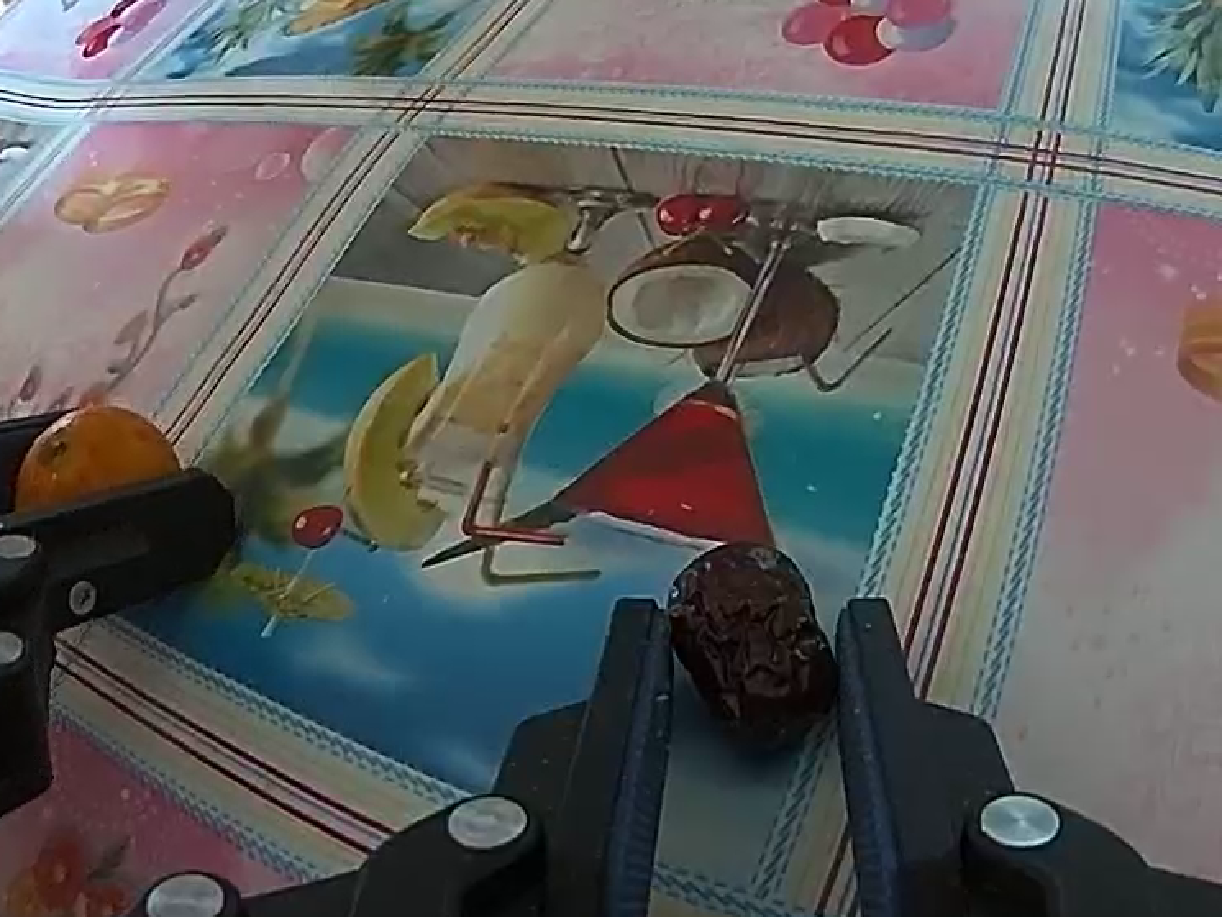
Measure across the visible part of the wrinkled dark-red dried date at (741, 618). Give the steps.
Real size ≈ 2.7 cm
Opposite edges: (712, 548), (795, 748)
Size in the image = √((795 − 712)² + (748 − 548)²) = 217 px
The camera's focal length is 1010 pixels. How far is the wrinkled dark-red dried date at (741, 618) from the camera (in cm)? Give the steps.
Distance = focal length × real size / size in the image = 1010 × 2.7 / 217 = 12.6 cm
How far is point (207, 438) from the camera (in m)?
0.169
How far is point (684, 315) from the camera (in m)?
0.170
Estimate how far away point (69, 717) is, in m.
0.134
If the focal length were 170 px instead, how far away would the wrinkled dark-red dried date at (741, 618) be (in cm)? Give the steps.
Distance = focal length × real size / size in the image = 170 × 2.7 / 217 = 2.1 cm
